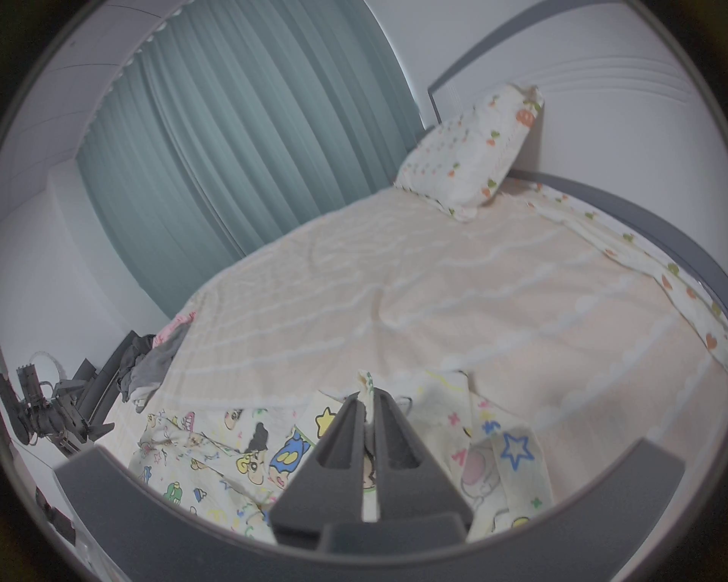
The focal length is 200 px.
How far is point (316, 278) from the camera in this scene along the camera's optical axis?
1.483 feet

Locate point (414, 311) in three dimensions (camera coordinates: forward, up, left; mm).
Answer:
(241, -25, -65)

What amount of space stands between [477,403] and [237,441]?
26.6cm

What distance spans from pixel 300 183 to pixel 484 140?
1.26 metres

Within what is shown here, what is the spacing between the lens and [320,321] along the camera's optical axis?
0.31 metres

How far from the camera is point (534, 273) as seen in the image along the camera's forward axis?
20.7 centimetres

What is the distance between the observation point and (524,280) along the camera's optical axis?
8.15 inches

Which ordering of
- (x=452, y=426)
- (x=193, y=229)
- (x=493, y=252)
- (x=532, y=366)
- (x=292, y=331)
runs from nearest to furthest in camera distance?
(x=452, y=426) → (x=532, y=366) → (x=493, y=252) → (x=292, y=331) → (x=193, y=229)

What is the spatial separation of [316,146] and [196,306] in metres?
1.24

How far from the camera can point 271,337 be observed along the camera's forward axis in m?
0.34

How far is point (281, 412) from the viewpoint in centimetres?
19.7

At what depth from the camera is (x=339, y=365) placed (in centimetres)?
22.6

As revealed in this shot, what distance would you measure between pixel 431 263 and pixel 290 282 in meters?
0.36

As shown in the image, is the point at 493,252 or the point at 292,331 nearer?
the point at 493,252

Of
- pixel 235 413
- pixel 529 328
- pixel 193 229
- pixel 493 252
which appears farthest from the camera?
pixel 193 229

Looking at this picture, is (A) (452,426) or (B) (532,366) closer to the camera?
(A) (452,426)

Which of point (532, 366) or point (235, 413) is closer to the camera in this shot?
point (532, 366)

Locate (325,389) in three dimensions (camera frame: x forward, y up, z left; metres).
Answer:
(0.206, -0.111, 0.043)

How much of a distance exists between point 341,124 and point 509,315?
1475 millimetres

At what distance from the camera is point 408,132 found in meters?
1.12

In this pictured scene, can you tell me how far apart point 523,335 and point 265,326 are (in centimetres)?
42.3

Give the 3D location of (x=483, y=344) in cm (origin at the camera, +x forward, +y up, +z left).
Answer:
(17.2, -5.3, -11.9)

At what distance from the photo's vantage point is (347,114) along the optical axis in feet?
3.38
